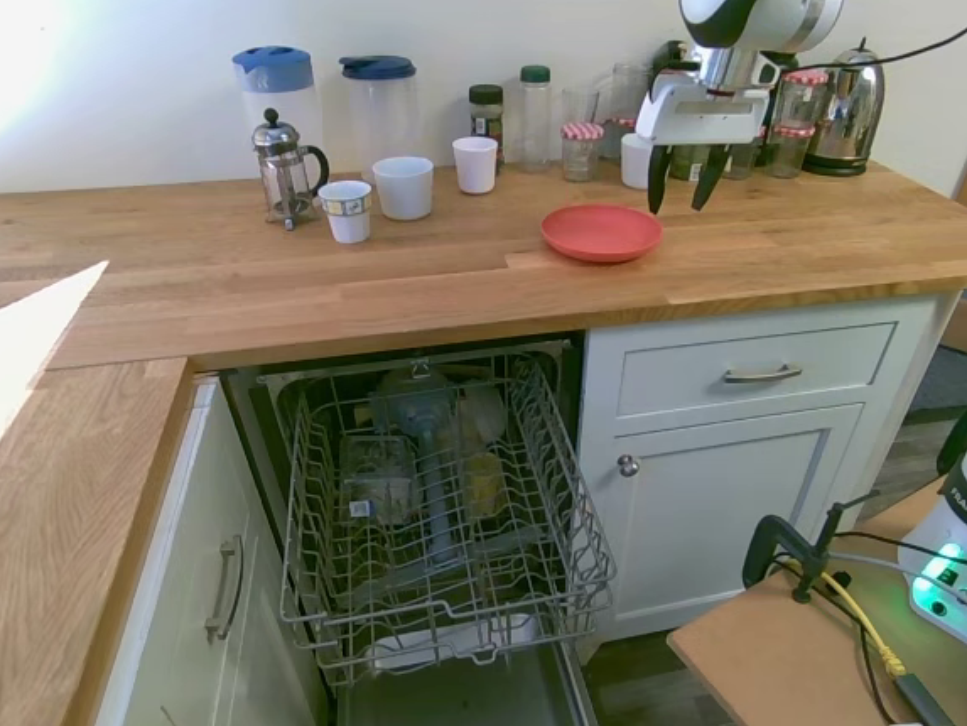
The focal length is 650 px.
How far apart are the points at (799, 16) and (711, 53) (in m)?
0.12
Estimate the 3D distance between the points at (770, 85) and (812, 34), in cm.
15.3
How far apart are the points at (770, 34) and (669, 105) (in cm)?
14.3
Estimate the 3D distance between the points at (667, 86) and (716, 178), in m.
0.18
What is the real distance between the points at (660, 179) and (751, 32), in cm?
22.6
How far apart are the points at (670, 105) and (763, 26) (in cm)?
14.9
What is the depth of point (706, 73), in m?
0.79
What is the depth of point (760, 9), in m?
0.64
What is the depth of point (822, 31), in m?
0.69
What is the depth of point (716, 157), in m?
0.90
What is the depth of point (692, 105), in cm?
81.1
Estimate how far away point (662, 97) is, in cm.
78.1
